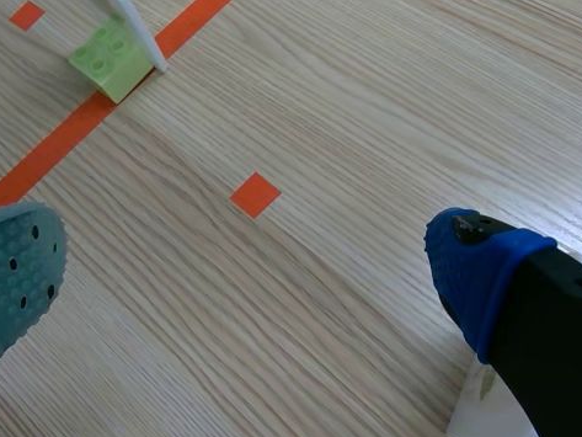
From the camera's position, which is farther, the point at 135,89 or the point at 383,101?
the point at 135,89

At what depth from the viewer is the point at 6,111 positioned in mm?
296

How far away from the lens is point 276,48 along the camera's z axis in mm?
286

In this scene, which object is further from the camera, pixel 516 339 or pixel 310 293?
pixel 310 293

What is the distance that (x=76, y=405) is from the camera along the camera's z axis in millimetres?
225

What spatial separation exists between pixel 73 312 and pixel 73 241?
3.8 cm

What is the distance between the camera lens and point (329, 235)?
240 mm

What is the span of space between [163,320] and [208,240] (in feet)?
0.148

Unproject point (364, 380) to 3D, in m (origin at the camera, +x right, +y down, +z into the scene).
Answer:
(0.032, 0.072, 0.213)

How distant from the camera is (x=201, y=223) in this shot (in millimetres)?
251

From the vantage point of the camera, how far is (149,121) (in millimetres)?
279

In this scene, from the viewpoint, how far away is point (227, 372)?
22.2 cm

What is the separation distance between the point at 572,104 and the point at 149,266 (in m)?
0.235

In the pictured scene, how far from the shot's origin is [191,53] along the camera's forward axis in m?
0.294

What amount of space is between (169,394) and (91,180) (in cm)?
12.6

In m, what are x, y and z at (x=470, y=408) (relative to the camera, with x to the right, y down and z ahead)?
(0.068, 0.072, 0.182)

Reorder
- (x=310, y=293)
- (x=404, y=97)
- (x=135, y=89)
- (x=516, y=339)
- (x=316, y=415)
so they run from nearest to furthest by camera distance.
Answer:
(x=516, y=339), (x=316, y=415), (x=310, y=293), (x=404, y=97), (x=135, y=89)

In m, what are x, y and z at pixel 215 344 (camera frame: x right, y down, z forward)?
(-0.035, 0.059, 0.227)

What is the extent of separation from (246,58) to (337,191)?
104mm

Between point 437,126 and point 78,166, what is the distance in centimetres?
20.1

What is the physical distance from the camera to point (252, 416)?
0.700 ft

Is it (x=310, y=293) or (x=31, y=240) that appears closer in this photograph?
(x=31, y=240)

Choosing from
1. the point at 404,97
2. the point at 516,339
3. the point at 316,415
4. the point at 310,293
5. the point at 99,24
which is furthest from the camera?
the point at 99,24
